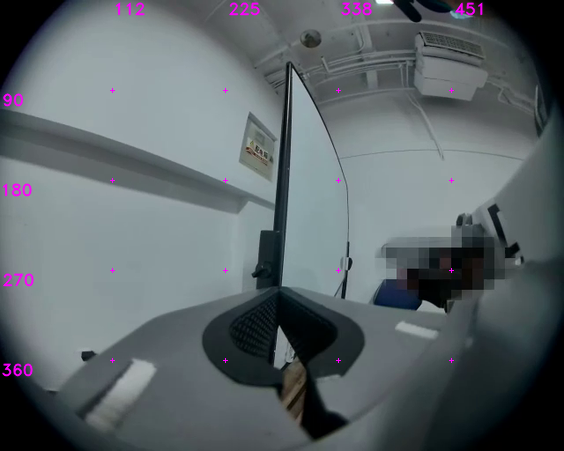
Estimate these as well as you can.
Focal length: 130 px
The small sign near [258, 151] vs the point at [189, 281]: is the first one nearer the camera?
no
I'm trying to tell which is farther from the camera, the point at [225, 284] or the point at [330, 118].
the point at [330, 118]
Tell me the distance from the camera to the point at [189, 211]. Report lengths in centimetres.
71.4 cm
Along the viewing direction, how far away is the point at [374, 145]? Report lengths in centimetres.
120.9 cm
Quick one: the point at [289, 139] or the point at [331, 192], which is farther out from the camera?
the point at [331, 192]
